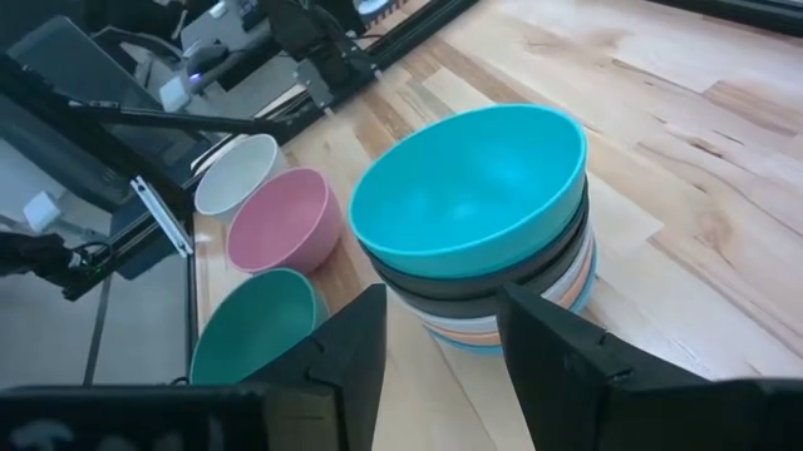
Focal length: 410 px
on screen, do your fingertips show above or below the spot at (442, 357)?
Above.

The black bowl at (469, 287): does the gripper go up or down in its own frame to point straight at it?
Down.

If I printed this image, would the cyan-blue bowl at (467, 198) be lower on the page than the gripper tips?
No.

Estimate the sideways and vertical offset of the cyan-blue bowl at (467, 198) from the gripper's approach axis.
Right 1.6 in, then down 1.5 in.

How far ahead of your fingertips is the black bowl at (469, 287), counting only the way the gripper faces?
3.8 in.

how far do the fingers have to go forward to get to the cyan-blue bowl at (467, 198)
8.6 in.

